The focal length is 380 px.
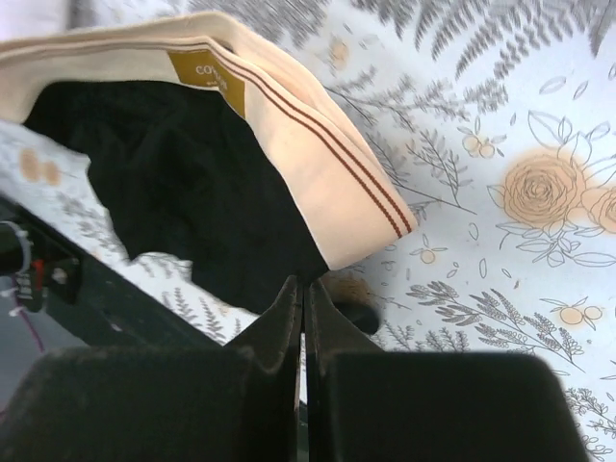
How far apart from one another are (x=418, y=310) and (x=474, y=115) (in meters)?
0.132

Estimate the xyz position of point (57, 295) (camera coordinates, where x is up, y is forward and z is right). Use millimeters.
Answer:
(-74, 459, -308)

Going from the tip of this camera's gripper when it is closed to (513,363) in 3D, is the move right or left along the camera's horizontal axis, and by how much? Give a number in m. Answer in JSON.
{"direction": "right", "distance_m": 0.020}

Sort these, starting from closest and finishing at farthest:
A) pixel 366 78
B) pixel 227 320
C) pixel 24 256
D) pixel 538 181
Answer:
pixel 538 181
pixel 366 78
pixel 227 320
pixel 24 256

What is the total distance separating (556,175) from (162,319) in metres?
0.357

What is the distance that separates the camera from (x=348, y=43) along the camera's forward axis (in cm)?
24.6

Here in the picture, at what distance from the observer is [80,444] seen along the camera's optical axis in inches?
1.16

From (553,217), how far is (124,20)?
0.365 m

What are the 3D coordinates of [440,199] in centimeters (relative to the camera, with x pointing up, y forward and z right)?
(2.3, 24.2, 8.5)

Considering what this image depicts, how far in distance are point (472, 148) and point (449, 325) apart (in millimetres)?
118

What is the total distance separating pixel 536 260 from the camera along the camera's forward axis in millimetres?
225

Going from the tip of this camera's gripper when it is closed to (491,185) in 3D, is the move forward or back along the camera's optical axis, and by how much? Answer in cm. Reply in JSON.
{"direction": "forward", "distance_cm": 7.8}

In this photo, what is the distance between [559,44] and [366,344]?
8.26 inches

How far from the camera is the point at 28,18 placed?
1.151ft

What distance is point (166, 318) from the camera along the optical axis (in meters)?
0.381

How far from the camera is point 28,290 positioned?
1.548 ft

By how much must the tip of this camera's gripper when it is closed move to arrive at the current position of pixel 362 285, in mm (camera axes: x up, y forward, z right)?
(-18, 129, 41)

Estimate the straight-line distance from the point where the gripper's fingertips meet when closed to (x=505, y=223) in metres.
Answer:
0.147

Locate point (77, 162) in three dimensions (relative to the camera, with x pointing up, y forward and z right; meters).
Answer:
(0.076, 0.390, -0.240)

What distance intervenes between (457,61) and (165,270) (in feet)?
0.995

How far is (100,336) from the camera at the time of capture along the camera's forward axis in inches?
17.25

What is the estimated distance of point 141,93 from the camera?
0.234 m

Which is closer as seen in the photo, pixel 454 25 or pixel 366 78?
pixel 454 25

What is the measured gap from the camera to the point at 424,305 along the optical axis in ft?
0.858

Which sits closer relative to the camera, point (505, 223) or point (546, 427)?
point (546, 427)

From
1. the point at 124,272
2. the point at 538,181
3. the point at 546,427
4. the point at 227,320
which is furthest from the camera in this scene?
the point at 124,272

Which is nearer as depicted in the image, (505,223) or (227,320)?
(505,223)
